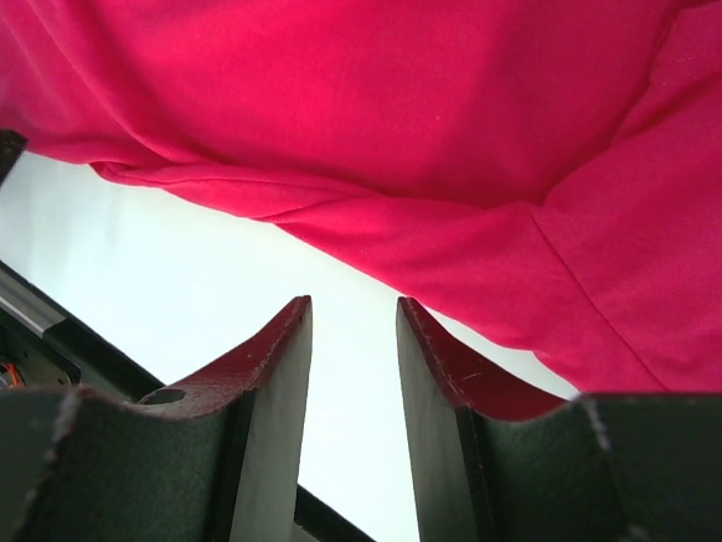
1. I'd like the distance from the camera to the spot at pixel 689,187. (in inches) Answer in JSON.
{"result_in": 6.2}
2. What's the camera's distance to the spot at pixel 240,474 in inches? Answer in JSON.
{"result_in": 2.6}
3. Distance of the spot at pixel 326,236 from the lens in inches? Answer in JSON.
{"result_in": 8.8}
4. Distance from camera to the spot at pixel 77,350 minus distance to the spot at pixel 292,194: what is it in inches? Answer in JSON.
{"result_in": 6.4}
